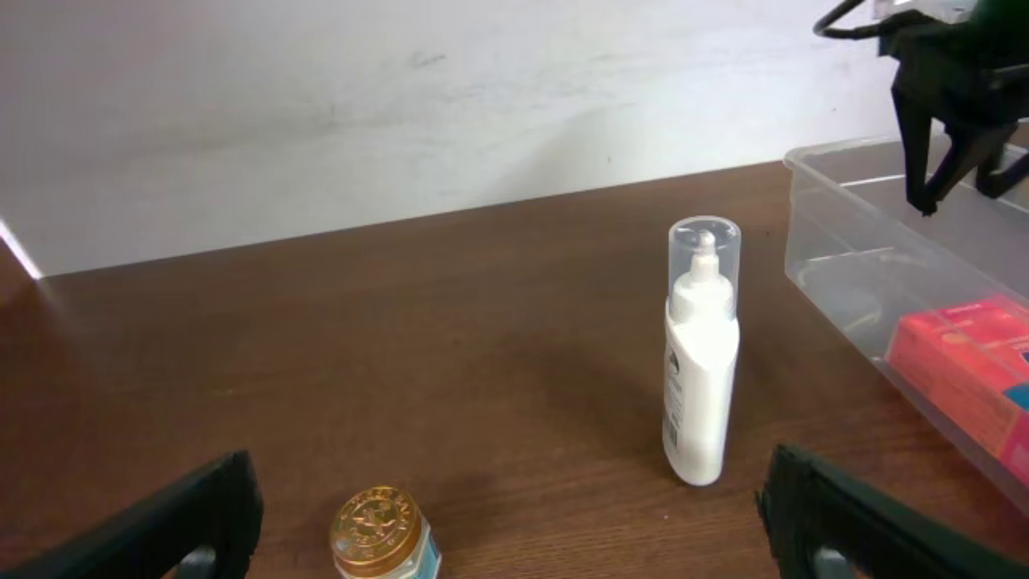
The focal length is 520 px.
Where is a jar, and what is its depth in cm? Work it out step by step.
Position in the image: (380, 533)
Opposite edges: (330, 532), (430, 532)
Size in the image = 430 - 330 = 100 px
Physical size ≈ 4.3 cm
Distance from the camera = focal length · physical size / size in the image = 520 · 4.3 / 100 = 22.4 cm
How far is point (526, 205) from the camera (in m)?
0.618
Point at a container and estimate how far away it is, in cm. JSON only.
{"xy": [888, 264], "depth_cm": 30.0}
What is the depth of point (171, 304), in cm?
52.8
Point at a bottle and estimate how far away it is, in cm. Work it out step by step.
Position in the image: (701, 327)
Opposite edges: (666, 350), (737, 352)
Size in the image = √((737 - 666)² + (352 - 350)²) = 71 px
Physical size ≈ 3.0 cm
Distance from the camera = focal length · physical size / size in the image = 520 · 3.0 / 71 = 22.0 cm
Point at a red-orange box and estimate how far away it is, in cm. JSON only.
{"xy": [959, 346], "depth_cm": 26.2}
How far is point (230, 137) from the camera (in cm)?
56.6
